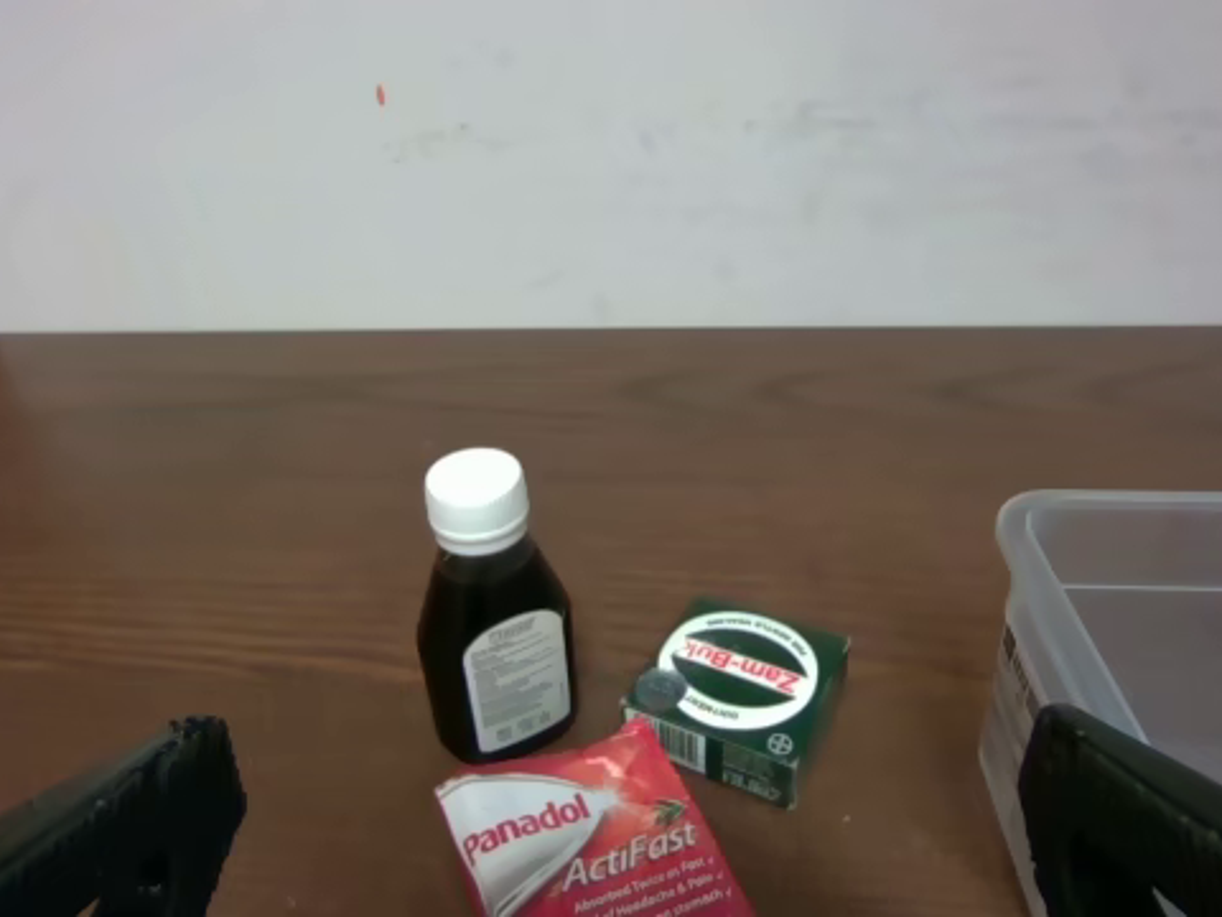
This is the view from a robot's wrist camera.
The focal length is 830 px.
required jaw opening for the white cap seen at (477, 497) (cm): 3.0
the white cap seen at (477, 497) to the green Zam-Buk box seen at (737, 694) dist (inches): 4.5
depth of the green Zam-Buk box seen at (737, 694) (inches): 11.1
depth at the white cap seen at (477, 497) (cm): 24.3
